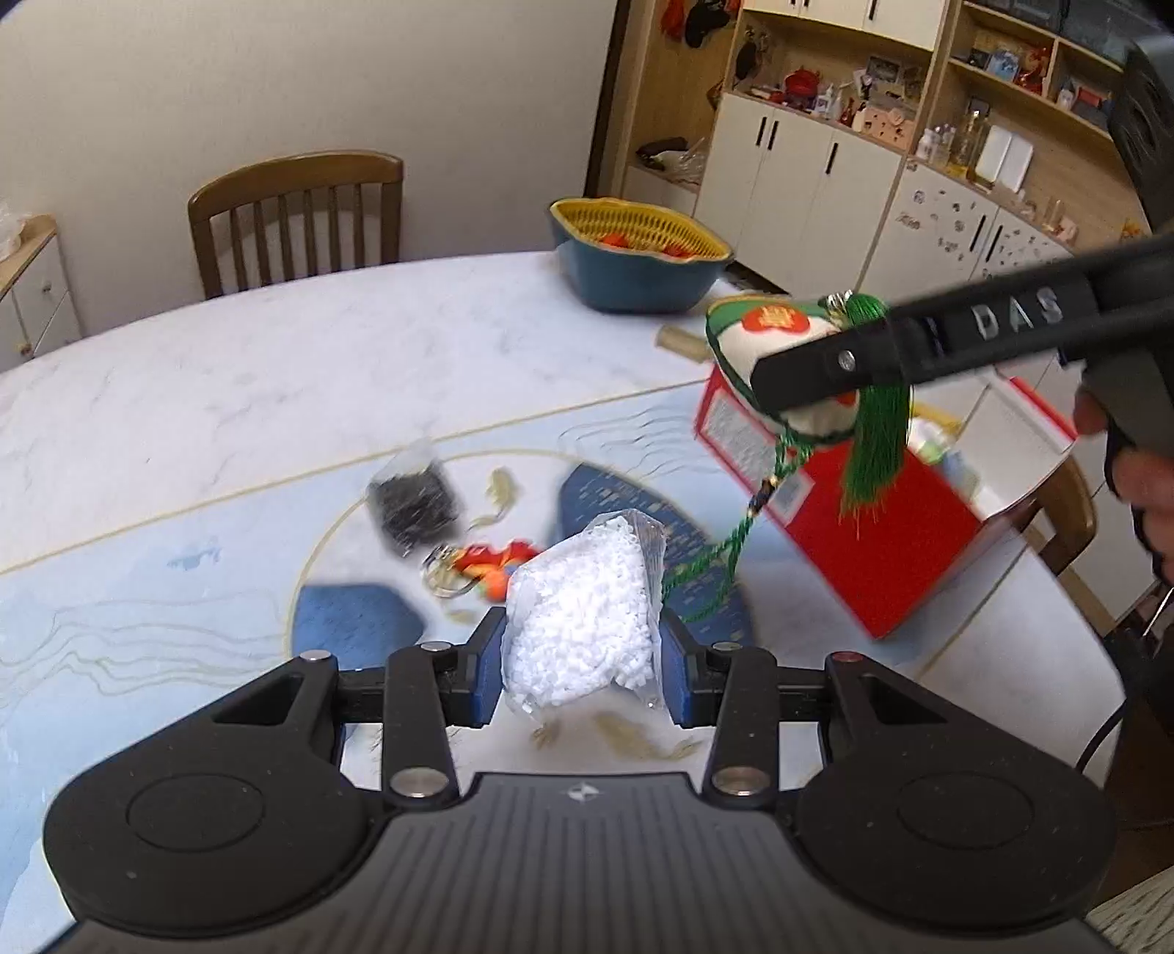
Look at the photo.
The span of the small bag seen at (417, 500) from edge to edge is 5 centimeters.
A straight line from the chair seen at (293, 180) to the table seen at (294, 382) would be 80 centimeters long.
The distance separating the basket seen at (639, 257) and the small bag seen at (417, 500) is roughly 31 centimeters.
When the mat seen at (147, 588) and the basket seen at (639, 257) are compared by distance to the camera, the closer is the mat.
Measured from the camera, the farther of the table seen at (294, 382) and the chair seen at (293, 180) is the chair.
